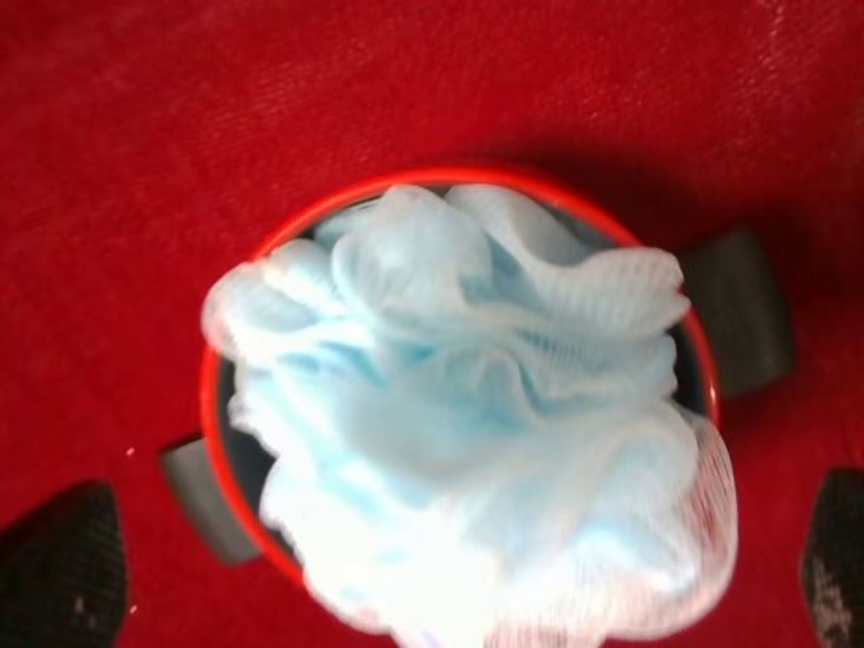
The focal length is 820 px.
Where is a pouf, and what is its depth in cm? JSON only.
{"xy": [473, 432], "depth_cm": 18.2}
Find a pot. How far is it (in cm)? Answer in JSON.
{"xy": [446, 177], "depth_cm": 20.9}
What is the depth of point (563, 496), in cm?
18.5
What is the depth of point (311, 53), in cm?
27.0
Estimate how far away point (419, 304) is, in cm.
18.3
